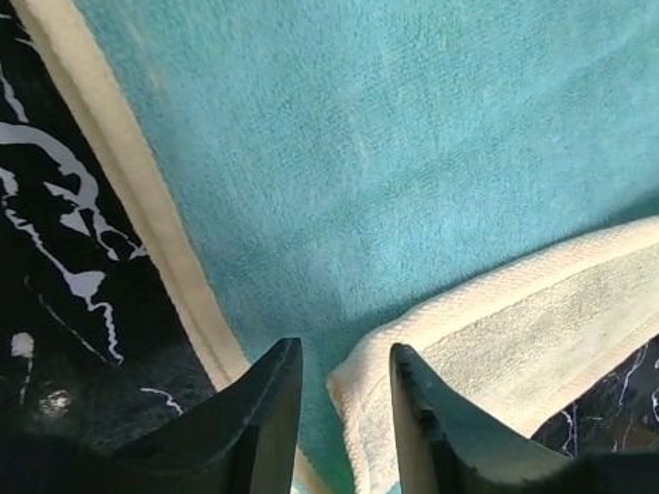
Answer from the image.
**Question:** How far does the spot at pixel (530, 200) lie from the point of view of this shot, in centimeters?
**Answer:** 18.6

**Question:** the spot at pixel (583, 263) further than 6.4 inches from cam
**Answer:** Yep

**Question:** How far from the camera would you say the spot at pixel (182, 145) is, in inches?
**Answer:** 5.0

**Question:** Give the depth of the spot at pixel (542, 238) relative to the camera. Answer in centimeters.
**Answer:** 19.6

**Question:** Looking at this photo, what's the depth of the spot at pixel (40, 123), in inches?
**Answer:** 4.7

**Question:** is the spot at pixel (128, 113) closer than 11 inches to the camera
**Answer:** Yep

